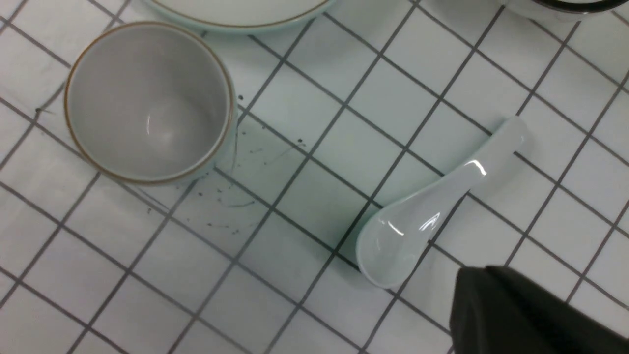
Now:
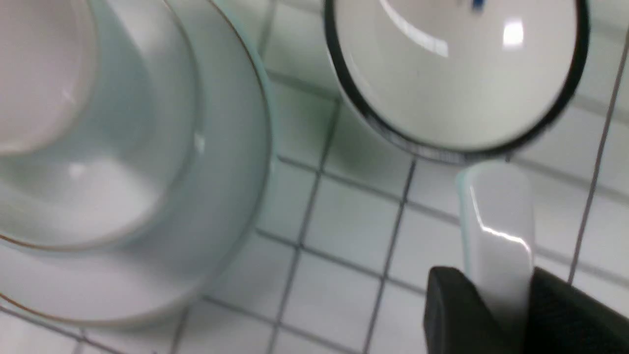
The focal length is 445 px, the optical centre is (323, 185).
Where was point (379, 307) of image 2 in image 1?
[424, 128]
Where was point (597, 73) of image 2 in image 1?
out of view
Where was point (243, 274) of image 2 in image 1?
[324, 68]
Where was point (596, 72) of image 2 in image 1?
out of view
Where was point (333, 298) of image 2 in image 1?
[390, 110]
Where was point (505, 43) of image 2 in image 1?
out of view
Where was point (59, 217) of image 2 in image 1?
out of view
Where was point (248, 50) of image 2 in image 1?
out of view
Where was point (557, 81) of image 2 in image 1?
out of view
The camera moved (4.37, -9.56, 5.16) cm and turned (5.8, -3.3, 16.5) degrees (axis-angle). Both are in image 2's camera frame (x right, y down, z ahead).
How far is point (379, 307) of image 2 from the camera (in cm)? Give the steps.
In image 1: (424, 128)
Lens distortion: small
With the camera's turn undone = (424, 128) rotated by (-5.8, 3.3, -16.5) degrees = (436, 142)
Shift in y = 142 − 307 = -165 px
Pixels from centre = 142 − 185 = -43 px
Depth = (focal length × move down − pixels from centre × move ahead) ÷ shift = (445 × (-9.56) − (-43) × 5.16) ÷ (-165) = (-4254.2 − (-221.88)) ÷ (-165) = -4032.32 ÷ (-165) = 24.4 cm
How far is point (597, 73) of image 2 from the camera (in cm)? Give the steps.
In image 1: out of view, so can't triangulate
Depth ≈ 25.6 cm
